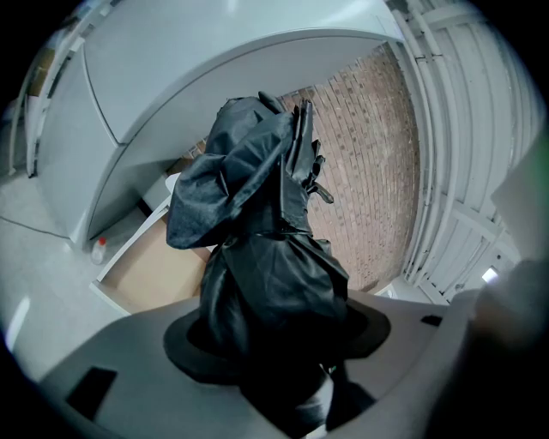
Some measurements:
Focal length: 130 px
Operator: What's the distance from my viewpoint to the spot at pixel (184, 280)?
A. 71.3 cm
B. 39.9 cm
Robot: B
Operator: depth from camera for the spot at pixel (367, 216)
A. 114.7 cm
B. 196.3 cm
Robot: A
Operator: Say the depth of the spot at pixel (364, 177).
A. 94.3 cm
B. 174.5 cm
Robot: A
